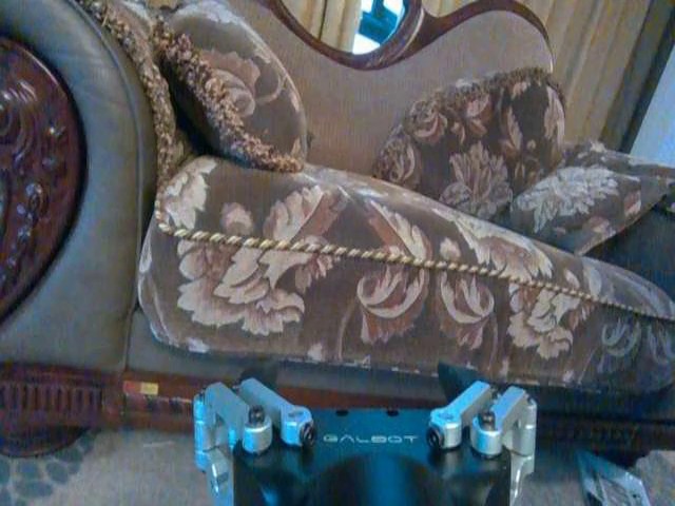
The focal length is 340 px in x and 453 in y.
Operator: is the point at x=4, y=181 further away than 70cm from cam
a: Yes
b: No
Robot: b: No
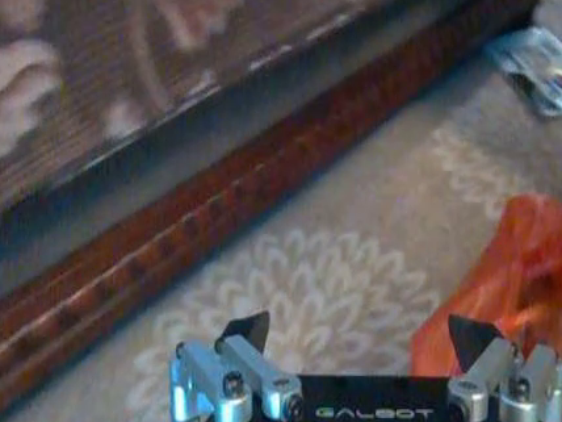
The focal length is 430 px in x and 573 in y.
Operator: is the point at x=433, y=15 further away than 170cm from cam
a: Yes
b: No
Robot: b: No
